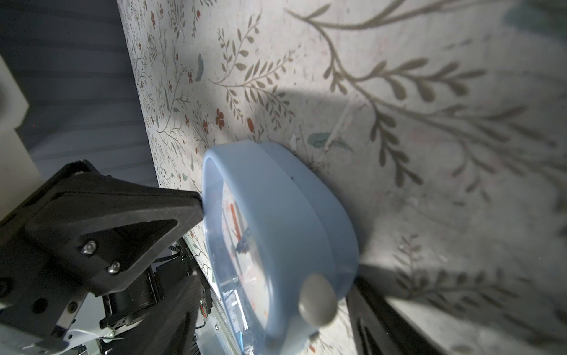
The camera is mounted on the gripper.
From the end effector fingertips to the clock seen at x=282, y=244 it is 3.7 cm.
